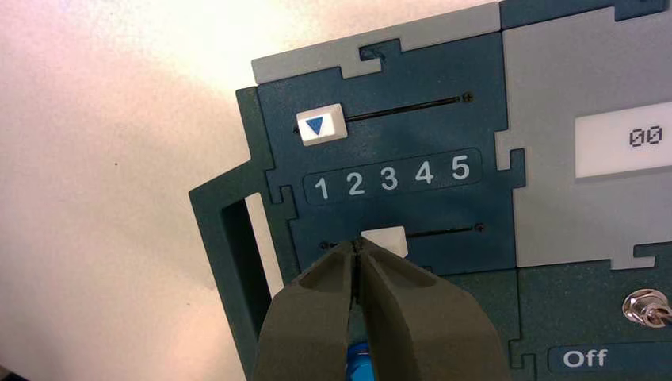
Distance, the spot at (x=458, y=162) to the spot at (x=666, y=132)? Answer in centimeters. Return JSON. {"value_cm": 7.6}
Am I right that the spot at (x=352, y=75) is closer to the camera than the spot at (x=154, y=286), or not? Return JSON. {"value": true}
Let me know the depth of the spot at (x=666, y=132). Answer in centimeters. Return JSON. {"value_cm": 12.8}
